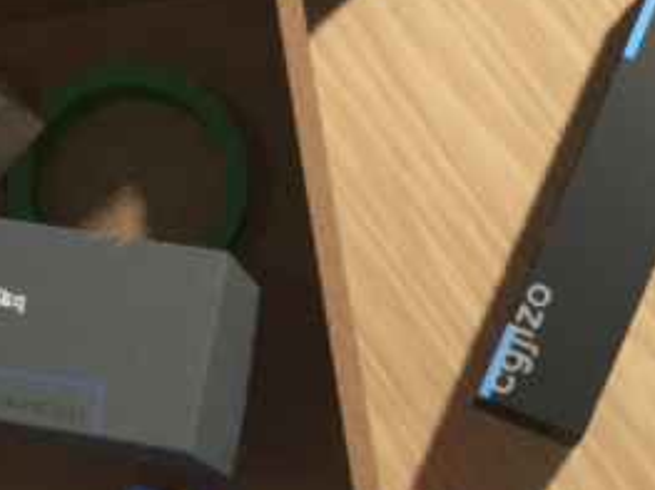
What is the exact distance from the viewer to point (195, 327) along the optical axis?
2.170 ft

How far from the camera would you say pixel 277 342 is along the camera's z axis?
0.77 m

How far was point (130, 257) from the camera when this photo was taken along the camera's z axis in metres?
0.67

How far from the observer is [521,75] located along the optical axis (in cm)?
79.1

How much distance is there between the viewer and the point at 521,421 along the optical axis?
74.6cm

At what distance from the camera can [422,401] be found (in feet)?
2.51

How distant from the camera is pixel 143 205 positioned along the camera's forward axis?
78.1 cm
